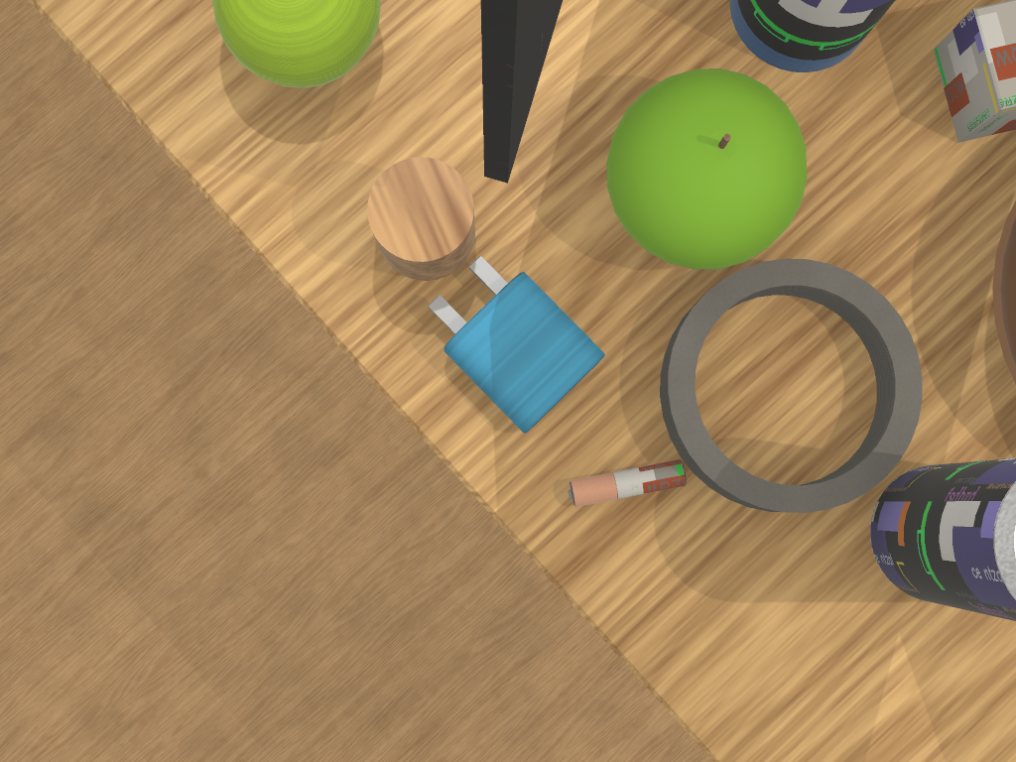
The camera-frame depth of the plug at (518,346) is 0.493 meters.
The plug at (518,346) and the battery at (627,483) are 0.068 meters apart.
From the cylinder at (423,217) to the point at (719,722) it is 0.224 meters.
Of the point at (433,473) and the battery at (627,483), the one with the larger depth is the point at (433,473).
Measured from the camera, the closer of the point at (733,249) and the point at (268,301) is the point at (733,249).
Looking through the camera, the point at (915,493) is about 0.468 meters away.
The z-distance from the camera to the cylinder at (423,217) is 0.479 meters.
